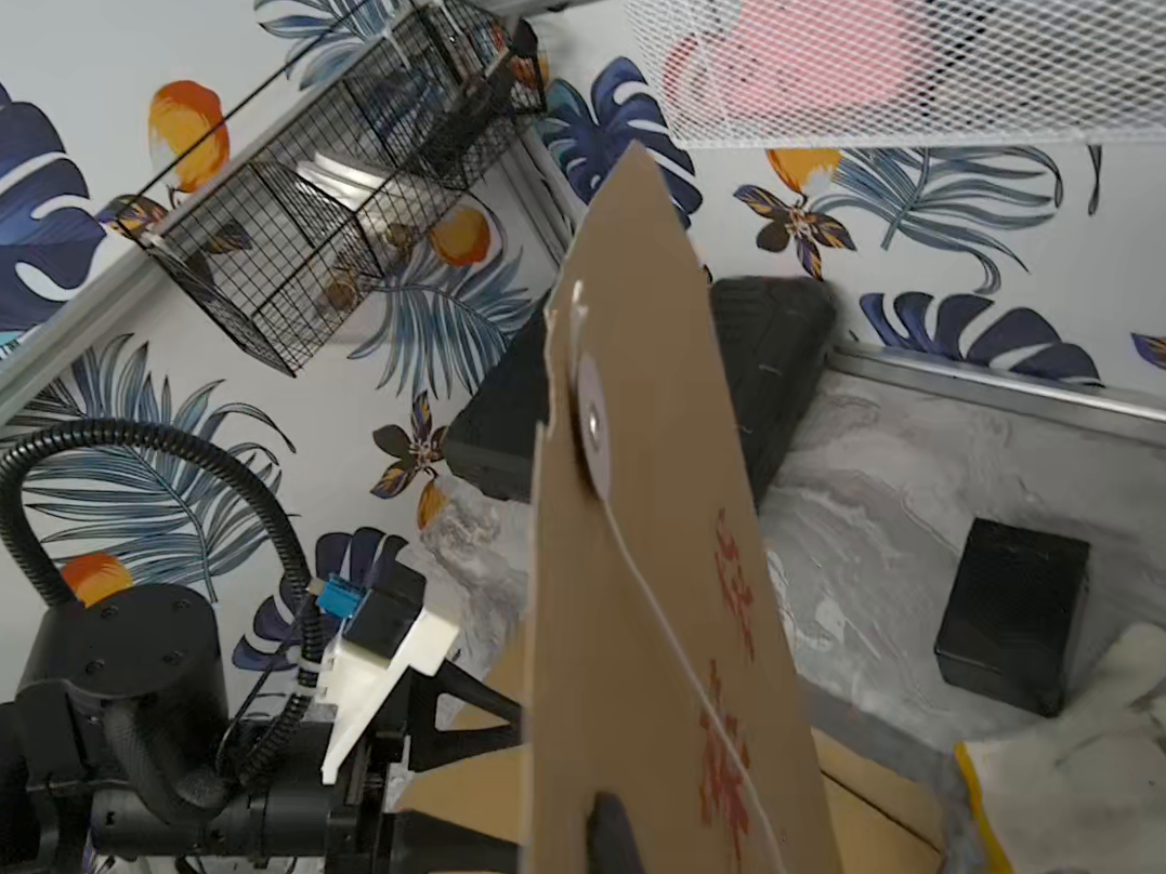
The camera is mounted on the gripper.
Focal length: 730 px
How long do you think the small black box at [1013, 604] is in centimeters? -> 10.7cm
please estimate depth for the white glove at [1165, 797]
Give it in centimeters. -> 40.8cm
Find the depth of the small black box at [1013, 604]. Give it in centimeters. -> 46.9cm
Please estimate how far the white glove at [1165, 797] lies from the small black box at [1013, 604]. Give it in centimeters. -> 11.8cm
